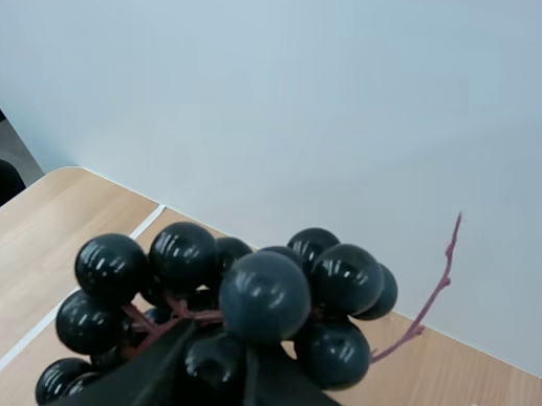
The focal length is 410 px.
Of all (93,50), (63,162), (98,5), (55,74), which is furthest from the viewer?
(63,162)

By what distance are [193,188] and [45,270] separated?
0.721 feet

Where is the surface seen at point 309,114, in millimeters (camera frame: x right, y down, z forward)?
(32, -72, 336)

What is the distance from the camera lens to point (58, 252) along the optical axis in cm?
53.5

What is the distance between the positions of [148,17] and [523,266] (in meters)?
0.376

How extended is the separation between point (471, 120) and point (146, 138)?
0.365 m

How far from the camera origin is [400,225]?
36.1cm

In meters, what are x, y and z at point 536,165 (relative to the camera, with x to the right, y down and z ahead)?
(0.171, -0.024, 0.262)

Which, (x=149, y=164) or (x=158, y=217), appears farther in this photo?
(x=158, y=217)

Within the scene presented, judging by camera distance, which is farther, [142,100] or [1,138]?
[1,138]

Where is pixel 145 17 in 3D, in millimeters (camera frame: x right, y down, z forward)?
(-111, -163, 364)

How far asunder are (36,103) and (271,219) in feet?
1.318

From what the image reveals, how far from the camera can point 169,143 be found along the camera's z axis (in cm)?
47.8

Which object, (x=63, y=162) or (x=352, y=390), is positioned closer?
(x=352, y=390)

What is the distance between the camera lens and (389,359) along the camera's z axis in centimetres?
41.2

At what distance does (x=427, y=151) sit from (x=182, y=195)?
0.337 metres

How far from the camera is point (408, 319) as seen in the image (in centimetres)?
44.2

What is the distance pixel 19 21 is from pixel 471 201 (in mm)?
517

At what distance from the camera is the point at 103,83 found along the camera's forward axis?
1.537 feet

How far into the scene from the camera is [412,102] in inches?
11.04

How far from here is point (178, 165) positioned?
1.637 ft

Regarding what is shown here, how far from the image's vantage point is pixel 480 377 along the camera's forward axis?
0.394 m

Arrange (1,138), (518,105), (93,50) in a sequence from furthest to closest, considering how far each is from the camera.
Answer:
(1,138), (93,50), (518,105)
